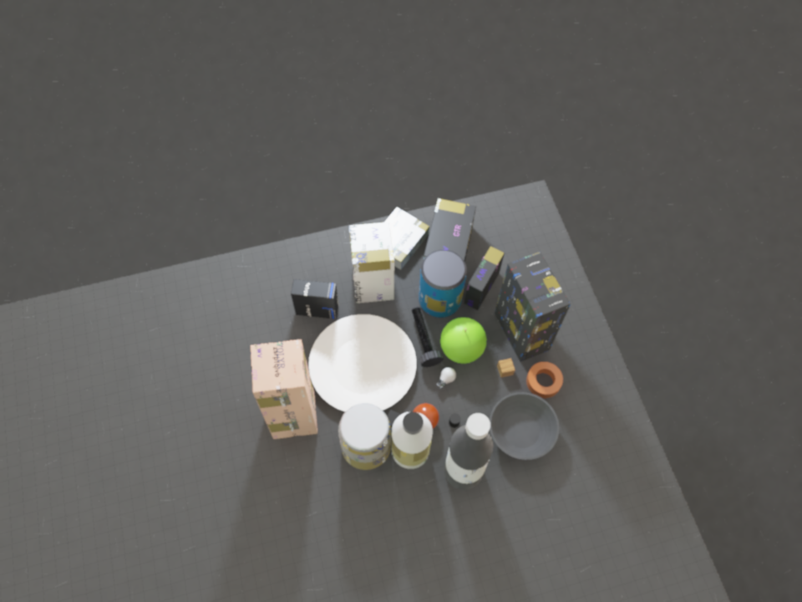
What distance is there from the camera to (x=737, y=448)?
209.5 cm

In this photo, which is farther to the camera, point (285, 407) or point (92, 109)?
point (92, 109)

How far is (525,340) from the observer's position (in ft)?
4.075

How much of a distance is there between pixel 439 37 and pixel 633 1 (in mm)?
730

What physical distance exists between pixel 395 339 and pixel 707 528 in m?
1.166

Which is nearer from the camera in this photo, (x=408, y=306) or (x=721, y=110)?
(x=408, y=306)

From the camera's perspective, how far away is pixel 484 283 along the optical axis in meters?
1.293

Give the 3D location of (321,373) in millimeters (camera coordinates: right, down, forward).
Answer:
(-130, 118, 1283)

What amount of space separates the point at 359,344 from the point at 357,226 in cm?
19.9

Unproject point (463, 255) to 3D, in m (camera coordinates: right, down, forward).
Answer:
(0.105, -0.077, 1.320)

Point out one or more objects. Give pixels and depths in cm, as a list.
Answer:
- can (442, 283): 125.0 cm
- box (284, 388): 105.9 cm

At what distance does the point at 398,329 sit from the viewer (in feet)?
4.320

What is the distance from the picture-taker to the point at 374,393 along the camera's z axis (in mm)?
1275

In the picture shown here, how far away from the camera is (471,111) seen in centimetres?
260.1

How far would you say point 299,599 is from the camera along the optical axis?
1137 millimetres

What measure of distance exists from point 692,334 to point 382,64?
134.7 cm

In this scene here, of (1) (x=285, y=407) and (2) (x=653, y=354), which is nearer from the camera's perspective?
(1) (x=285, y=407)

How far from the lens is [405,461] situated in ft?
3.920
